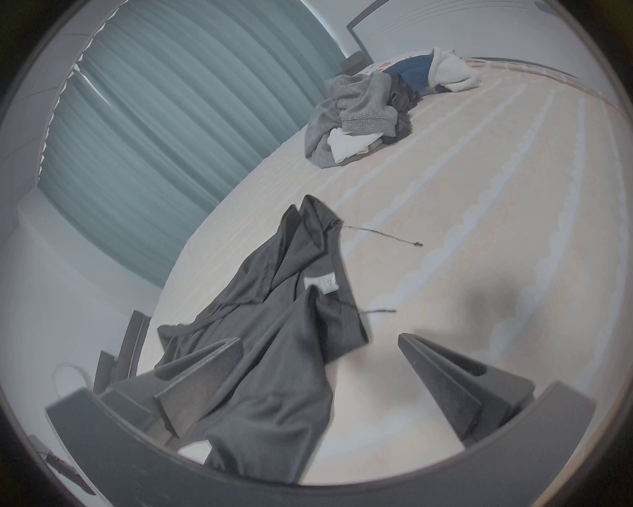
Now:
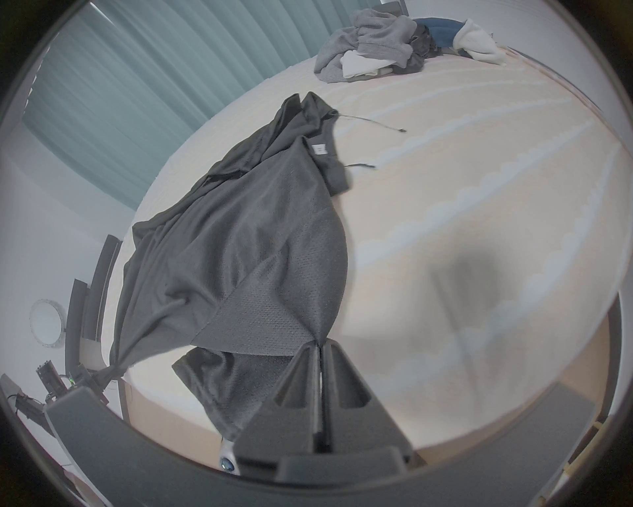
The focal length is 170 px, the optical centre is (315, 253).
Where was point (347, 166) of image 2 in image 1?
[363, 313]
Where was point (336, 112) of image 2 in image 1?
[339, 220]
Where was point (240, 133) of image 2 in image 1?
[248, 234]
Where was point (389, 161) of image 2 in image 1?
[410, 300]
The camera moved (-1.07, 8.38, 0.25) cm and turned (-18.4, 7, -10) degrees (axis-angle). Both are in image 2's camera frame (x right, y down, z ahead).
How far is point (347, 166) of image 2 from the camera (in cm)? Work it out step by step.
Match in image 1: (363, 313)
Lens distortion: small
Without the rotation = (363, 313) rotated by (18.4, -7, 10) degrees = (333, 261)
Shift in y = 261 - 166 = 95 px
Pixels from centre = 261 - 253 = 8 px
Depth = (focal length * move down - pixels from centre * move ahead) / shift = (170 * 8.38 - 8 * 0.25) / 95 = (1424.6 - 2) / 95 = 1422.6 / 95 = 15.0 cm
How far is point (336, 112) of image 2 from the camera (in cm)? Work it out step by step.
Match in image 1: (339, 220)
Lens distortion: too large to triangulate
Depth by eye ≈ 18.6 cm
